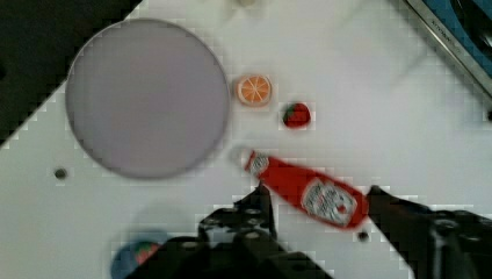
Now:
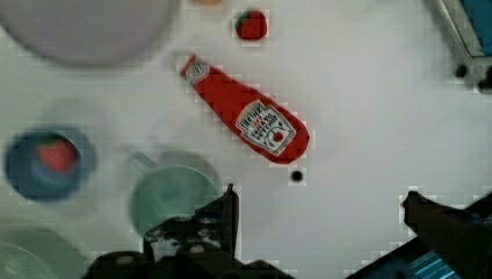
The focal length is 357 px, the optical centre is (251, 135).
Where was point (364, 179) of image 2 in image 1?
[288, 78]
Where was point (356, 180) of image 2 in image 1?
[281, 80]
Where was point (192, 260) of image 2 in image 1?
on the gripper
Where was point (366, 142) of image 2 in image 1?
[284, 45]
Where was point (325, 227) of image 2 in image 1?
[260, 125]
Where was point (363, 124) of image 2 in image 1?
[280, 30]
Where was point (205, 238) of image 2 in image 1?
on the gripper
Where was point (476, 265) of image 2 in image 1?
on the gripper
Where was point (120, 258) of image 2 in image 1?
on the gripper
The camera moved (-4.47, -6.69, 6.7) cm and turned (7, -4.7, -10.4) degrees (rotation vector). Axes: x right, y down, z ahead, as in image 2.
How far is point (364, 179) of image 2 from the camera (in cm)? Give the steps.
Match in image 1: (288, 78)
Lens distortion: small
Corrected for the turn = (288, 78) rotated by (-7, 4.7, 10.4) degrees = (323, 132)
Parallax in y = 132 - 179 = -47 px
Pixels from centre = 132 - 135 = -3 px
Depth = (focal length * move down - pixels from centre * move ahead) / parallax = (357 * (-6.69) - (-3) * 6.7) / (-47) = (-2388.33 - (-20.1)) / (-47) = -2368.23 / (-47) = 50.4 cm
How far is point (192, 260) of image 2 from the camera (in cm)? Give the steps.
Match in image 1: it moves with the camera, so can't triangulate
Depth: about 9.6 cm
